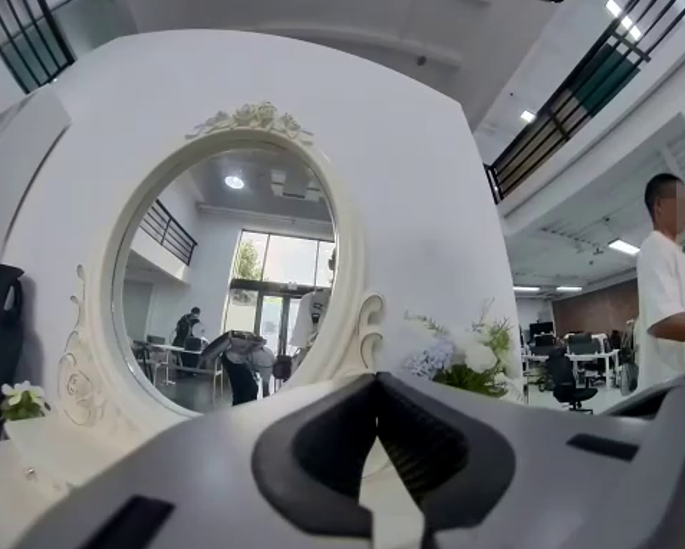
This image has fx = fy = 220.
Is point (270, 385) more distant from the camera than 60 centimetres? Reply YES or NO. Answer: NO
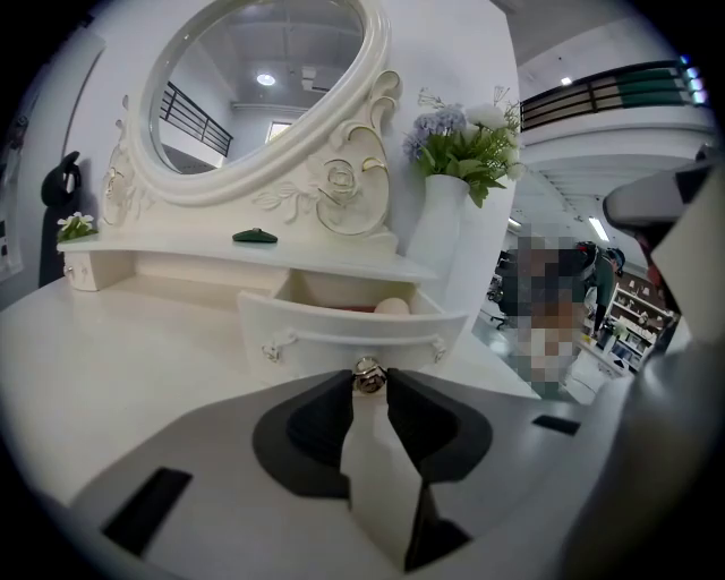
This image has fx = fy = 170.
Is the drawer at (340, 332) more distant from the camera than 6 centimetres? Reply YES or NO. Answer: YES
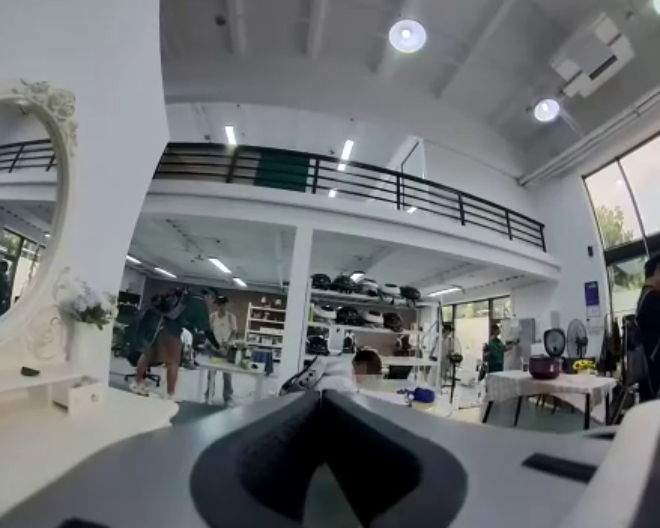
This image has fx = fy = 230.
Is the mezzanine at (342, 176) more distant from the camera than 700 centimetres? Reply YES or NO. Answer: NO
